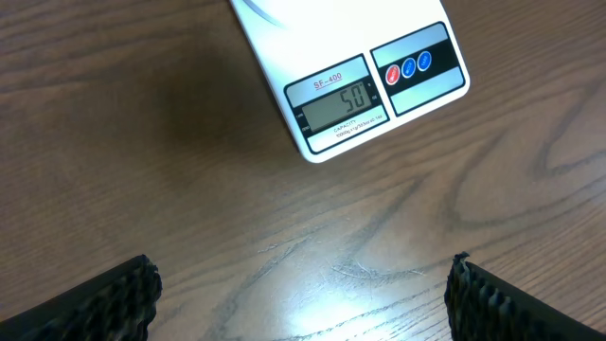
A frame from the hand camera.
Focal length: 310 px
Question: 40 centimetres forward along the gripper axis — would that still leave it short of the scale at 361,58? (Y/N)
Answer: N

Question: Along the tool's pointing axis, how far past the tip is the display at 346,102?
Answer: 15.9 centimetres

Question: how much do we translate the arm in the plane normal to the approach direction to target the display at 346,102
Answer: 3.0 centimetres to the right / 1.6 centimetres up

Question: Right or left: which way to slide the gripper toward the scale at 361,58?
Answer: right

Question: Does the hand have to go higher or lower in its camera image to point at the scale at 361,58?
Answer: up

